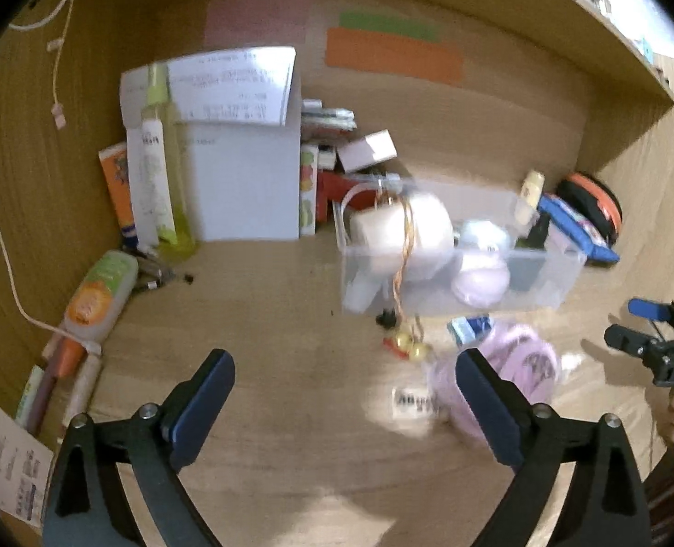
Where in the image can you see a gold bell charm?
(408, 343)

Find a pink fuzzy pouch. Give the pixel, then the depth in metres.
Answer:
[526,366], 0.168 metres

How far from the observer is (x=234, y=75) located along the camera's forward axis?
19.1 cm

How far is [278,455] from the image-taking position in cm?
14.2

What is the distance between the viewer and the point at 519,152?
0.40m

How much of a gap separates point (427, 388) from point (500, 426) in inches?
4.95

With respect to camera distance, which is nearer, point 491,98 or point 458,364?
point 458,364

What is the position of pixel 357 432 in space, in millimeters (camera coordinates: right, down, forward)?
(12, 100, 158)

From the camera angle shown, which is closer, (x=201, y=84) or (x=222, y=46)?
(x=201, y=84)

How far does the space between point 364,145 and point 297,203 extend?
0.11 metres

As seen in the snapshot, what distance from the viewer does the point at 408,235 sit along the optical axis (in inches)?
7.70

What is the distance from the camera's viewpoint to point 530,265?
21.3 centimetres

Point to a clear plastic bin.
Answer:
(544, 274)

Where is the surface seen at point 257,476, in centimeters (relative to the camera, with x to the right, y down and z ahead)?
(-4.7, 11.7, 12.9)

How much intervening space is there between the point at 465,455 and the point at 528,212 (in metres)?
0.30

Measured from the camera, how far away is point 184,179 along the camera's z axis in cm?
27.7

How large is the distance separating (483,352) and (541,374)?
2.15 inches

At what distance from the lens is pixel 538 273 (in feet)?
0.73

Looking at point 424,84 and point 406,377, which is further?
point 424,84

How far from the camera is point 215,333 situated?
0.701 ft
